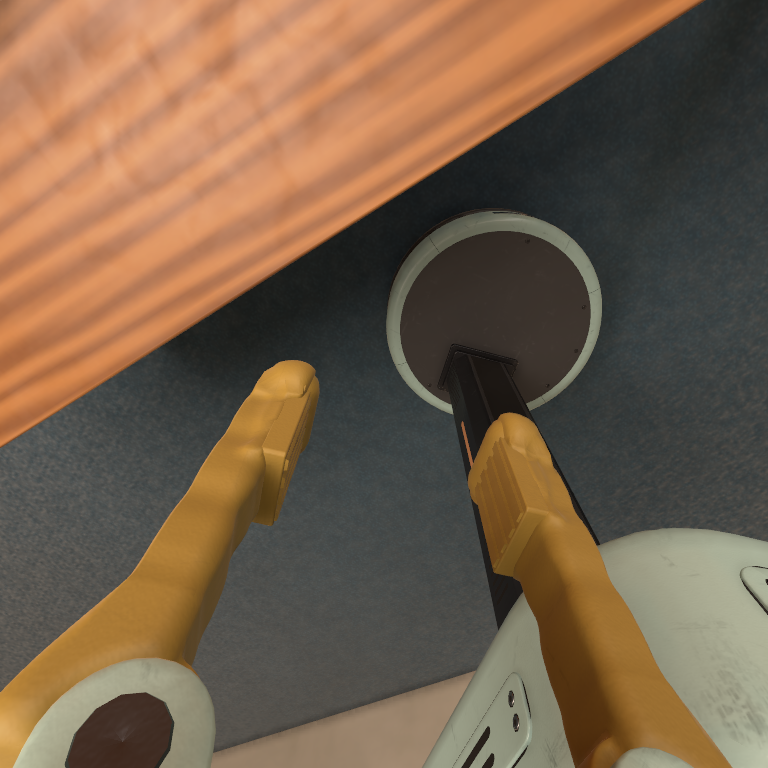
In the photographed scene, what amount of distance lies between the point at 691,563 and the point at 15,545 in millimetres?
1923

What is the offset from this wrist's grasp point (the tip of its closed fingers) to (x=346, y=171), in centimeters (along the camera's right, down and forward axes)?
(-2.4, -13.0, 10.8)

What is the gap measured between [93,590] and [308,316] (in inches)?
50.69

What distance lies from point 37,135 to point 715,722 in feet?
1.20

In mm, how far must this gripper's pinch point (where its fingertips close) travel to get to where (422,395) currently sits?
819

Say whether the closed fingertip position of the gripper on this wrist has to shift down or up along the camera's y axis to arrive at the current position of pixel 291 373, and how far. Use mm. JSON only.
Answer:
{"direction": "up", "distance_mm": 17}

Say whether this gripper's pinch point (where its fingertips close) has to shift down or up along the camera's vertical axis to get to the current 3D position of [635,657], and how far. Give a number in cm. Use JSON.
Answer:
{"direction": "down", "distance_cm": 3.0}

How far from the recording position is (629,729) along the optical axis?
64 millimetres

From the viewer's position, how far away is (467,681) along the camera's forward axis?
1.63 m

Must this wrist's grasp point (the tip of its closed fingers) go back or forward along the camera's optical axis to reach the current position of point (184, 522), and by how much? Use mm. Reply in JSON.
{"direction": "back", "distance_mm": 61}

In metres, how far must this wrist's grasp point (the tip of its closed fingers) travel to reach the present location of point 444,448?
1.13

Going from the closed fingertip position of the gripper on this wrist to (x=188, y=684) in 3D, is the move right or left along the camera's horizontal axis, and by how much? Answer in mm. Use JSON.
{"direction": "left", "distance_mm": 27}

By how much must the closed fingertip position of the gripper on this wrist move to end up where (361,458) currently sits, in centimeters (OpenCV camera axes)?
(-6.8, 19.7, 112.8)

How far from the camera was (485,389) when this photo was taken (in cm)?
74.9

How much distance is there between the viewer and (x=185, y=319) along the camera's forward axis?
0.927 feet

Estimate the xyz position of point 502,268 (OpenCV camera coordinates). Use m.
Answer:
(0.220, -0.215, 0.827)

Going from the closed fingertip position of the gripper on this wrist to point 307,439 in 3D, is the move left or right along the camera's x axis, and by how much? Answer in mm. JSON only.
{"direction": "left", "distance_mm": 26}

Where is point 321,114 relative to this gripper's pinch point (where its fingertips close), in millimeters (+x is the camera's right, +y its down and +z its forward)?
(-37, -155, 96)

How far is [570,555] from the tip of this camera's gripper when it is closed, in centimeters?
5.9

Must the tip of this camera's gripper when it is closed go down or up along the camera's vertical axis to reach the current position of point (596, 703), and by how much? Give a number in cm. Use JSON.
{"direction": "down", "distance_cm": 3.6}
